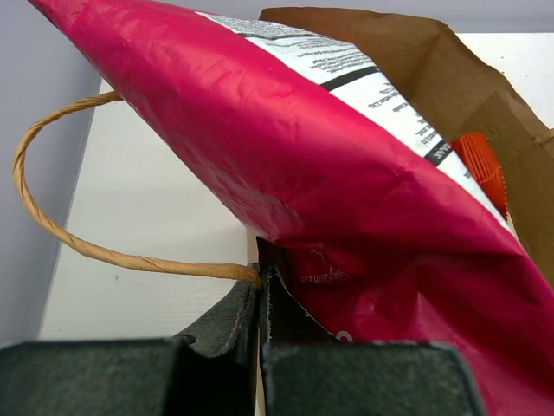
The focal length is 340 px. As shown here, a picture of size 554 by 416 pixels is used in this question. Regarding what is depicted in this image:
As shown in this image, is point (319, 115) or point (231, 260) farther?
point (231, 260)

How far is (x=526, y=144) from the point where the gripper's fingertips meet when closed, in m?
0.169

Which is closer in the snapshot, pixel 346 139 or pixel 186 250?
pixel 346 139

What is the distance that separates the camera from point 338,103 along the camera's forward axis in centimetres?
7.2

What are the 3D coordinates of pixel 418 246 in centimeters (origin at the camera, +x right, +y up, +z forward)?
(3.1, -0.8, 7.6)

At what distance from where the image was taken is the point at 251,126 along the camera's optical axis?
70 millimetres

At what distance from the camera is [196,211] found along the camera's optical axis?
478 millimetres

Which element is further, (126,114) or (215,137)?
(126,114)

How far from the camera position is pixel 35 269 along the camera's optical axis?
0.431m

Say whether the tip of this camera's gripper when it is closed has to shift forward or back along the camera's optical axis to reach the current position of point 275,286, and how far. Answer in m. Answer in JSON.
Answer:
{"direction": "back", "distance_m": 0.036}

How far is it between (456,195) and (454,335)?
0.046m

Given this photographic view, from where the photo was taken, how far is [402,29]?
21.3 centimetres

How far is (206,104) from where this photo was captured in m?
0.071

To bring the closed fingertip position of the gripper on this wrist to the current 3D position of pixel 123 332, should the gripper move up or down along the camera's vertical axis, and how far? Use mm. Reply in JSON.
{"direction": "down", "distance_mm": 123}

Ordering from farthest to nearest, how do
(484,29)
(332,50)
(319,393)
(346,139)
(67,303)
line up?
(484,29) > (67,303) > (332,50) > (346,139) > (319,393)

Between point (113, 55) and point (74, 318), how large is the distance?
17.05 inches

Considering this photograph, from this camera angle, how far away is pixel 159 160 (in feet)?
1.678

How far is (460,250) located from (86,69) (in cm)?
68.8

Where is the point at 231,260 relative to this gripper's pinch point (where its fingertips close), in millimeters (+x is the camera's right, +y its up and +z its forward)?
(-60, -42, 302)

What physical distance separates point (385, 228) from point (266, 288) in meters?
0.051

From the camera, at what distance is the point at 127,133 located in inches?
20.90

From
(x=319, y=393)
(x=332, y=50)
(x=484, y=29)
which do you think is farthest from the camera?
(x=484, y=29)

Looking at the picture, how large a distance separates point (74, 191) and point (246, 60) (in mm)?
510

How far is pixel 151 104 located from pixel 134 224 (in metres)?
0.426

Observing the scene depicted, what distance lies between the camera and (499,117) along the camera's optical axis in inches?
8.02

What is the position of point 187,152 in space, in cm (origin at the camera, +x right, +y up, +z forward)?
(-2.5, 1.5, 8.9)

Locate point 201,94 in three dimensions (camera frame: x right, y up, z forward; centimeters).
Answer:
(-1.7, 2.5, 7.1)
